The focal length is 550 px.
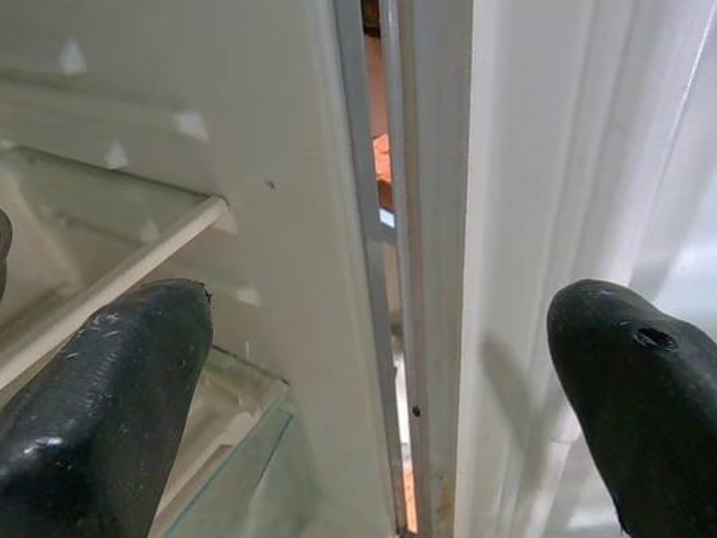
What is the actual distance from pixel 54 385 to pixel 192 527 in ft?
1.274

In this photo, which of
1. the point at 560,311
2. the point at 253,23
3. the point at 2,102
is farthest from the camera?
the point at 2,102

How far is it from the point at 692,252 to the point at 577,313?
20.8 centimetres

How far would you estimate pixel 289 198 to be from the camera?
0.298 m

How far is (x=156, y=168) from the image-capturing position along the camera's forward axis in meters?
0.337

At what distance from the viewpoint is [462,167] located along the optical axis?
0.233 meters

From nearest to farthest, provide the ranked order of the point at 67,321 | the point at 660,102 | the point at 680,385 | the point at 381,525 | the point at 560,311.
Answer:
the point at 680,385 < the point at 560,311 < the point at 660,102 < the point at 67,321 < the point at 381,525

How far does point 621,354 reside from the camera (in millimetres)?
80

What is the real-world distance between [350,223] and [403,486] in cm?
29.8

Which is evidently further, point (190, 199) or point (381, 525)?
point (381, 525)

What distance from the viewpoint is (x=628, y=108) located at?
5.82 inches

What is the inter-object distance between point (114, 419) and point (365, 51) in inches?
7.65

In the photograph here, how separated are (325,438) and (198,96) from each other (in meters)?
0.318

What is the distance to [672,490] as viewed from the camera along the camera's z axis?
0.070m

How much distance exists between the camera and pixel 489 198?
0.745 feet

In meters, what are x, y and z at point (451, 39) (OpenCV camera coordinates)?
(0.035, -0.085, 0.203)

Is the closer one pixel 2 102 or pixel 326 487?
pixel 2 102

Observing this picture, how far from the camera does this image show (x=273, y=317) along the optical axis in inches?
15.25

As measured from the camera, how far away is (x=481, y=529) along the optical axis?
437 mm

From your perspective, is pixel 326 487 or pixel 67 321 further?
pixel 326 487

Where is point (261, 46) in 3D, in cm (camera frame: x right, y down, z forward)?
(-4.3, -9.7, 23.7)

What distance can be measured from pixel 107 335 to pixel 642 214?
158mm

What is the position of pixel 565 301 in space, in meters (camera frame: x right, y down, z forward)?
(0.037, 0.006, 0.098)
